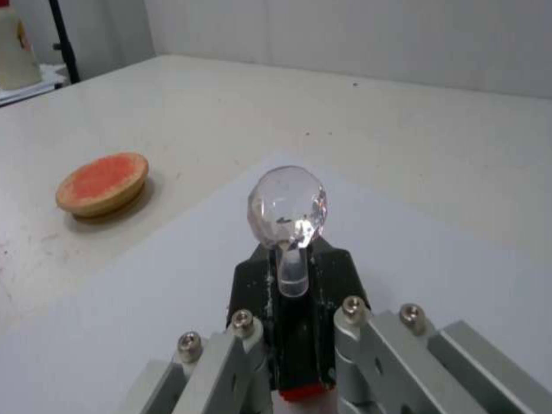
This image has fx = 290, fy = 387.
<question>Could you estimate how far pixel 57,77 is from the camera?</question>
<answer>0.773 m</answer>
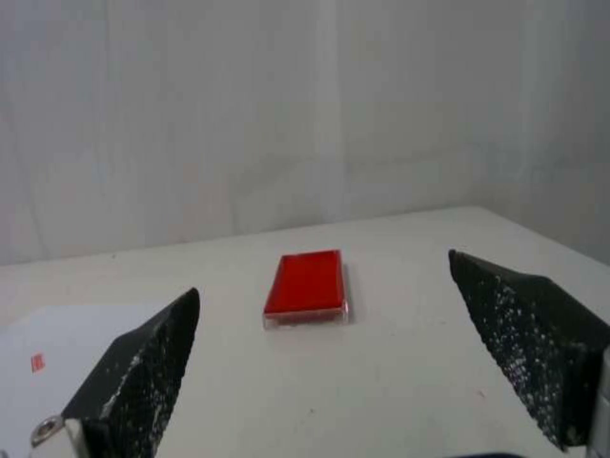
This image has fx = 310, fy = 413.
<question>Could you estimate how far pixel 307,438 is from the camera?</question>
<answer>0.217 m</answer>
